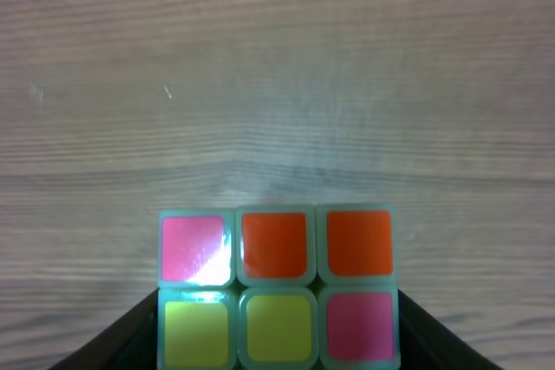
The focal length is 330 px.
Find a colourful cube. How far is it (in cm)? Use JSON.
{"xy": [276, 334], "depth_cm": 7.4}
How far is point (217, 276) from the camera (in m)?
0.075
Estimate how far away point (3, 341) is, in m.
0.214
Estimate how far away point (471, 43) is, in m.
0.232
